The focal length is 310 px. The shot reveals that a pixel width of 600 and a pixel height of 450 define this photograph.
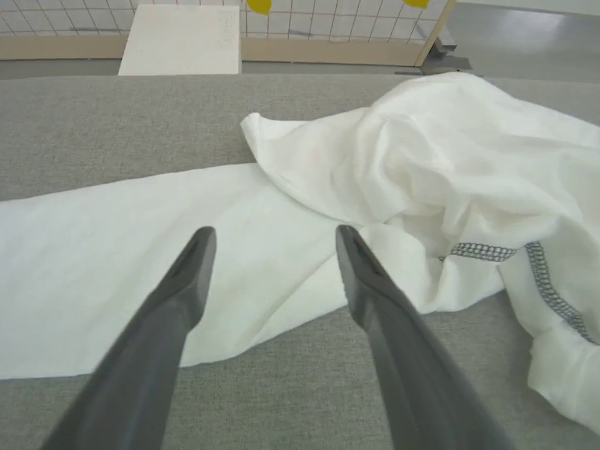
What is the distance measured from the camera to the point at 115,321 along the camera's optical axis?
0.153 m

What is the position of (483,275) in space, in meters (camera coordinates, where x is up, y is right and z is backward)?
(-0.027, 0.099, -0.178)

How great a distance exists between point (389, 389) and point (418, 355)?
11 millimetres

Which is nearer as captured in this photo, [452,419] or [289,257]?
[452,419]

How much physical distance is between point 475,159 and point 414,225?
49 millimetres

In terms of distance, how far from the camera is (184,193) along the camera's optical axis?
7.56 inches

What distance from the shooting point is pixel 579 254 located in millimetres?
158

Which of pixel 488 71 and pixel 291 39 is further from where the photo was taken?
pixel 488 71

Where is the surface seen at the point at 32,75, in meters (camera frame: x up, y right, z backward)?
(0.368, -0.657, -0.657)

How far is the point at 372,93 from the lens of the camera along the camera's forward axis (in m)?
0.261

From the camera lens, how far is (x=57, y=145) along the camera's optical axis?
0.657 feet

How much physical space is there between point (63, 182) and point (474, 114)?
27.6 centimetres

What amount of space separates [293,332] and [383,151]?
0.372ft

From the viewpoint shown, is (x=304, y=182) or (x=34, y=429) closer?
(x=34, y=429)

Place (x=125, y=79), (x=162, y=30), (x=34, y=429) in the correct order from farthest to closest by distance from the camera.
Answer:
1. (x=162, y=30)
2. (x=125, y=79)
3. (x=34, y=429)

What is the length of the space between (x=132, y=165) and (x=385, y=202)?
167mm

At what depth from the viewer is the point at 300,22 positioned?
2.247ft

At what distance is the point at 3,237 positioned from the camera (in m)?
0.163

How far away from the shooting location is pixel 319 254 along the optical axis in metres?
0.186

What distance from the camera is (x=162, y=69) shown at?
53.1 cm

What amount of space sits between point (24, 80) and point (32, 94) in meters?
0.026

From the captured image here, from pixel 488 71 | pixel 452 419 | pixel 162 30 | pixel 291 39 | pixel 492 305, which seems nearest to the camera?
pixel 452 419

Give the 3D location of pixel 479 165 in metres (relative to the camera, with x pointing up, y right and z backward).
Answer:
(0.032, 0.096, -0.174)
